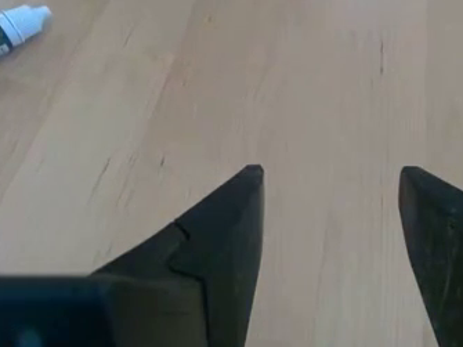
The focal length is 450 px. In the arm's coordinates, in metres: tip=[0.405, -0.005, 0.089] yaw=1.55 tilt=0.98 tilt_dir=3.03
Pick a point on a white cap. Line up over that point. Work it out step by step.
White cap: at (21, 20)
Going straight down, the gripper lands at: (281, 296)
Offset right in the image ≈ -0.135 m
Offset up in the image ≈ 0.119 m
Image right, in the arm's axes = (cos(yaw), sin(yaw)) = (cos(1.55), sin(1.55)) = (0.021, 1.000)
Image up, in the arm's axes = (-sin(yaw), cos(yaw)) = (-1.000, 0.021)
Move = offset right · image right + offset up · image up = -0.135 · (0.021, 1.000) + 0.119 · (-1.000, 0.021) = (-0.122, -0.133) m
Target = tip + move = (0.405, -0.005) + (-0.122, -0.133) = (0.283, -0.138) m
Distance to move = √((-0.122)² + (-0.133)²) = 0.180 m
Lined up before the move (within 0.02 m)? 0.180 ≥ 0.02, so no
